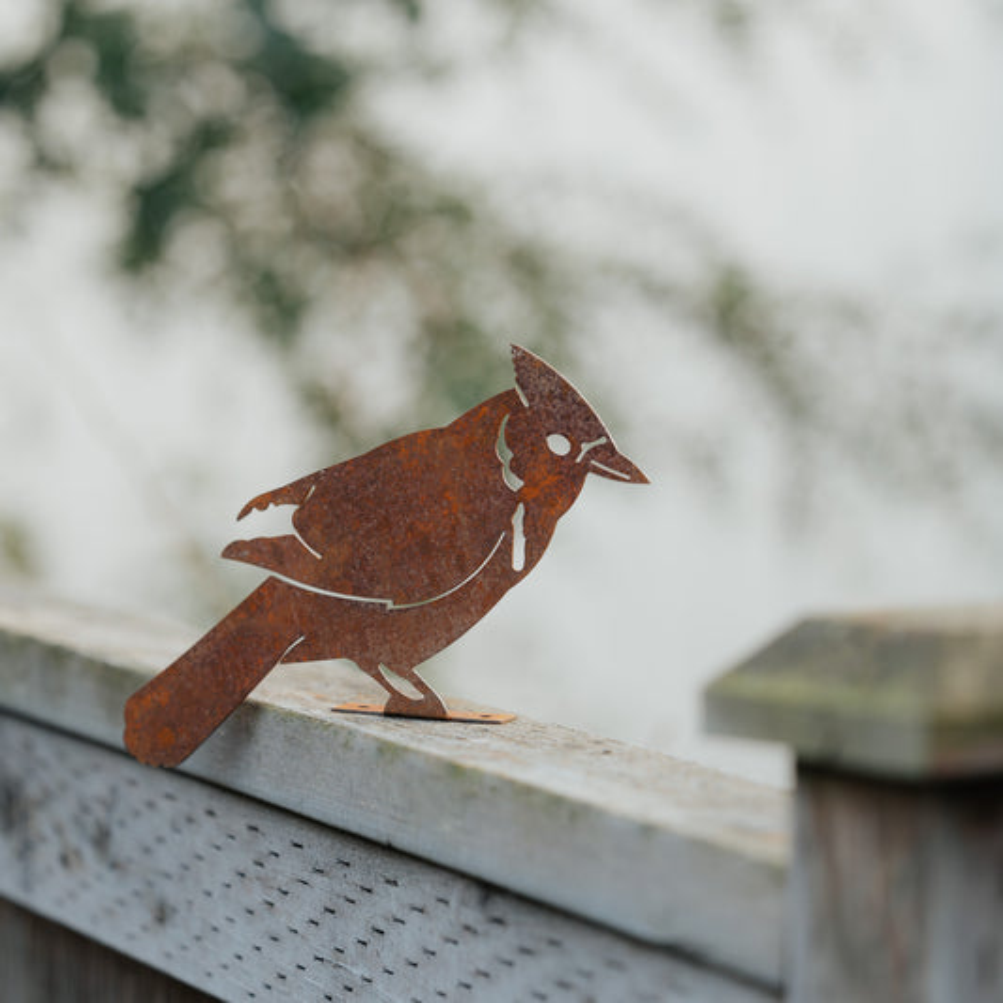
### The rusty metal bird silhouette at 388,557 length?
close to 20.7 cm

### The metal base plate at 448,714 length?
close to 6.8 cm

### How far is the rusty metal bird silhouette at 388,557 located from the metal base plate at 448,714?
6.7 cm

